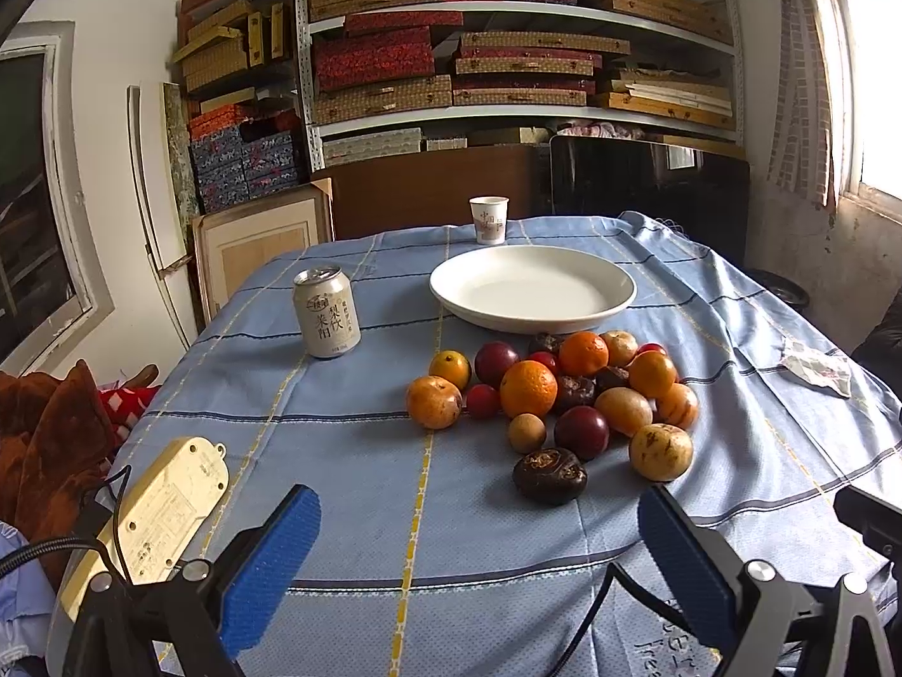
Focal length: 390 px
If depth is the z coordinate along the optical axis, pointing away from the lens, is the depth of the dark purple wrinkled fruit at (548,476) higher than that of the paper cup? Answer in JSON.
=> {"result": "no"}
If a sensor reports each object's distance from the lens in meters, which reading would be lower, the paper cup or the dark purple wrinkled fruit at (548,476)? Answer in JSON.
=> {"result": "the dark purple wrinkled fruit"}
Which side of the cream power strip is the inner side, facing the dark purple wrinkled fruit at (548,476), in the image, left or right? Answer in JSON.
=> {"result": "right"}
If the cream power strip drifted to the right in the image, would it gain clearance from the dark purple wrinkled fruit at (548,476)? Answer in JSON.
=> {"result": "no"}
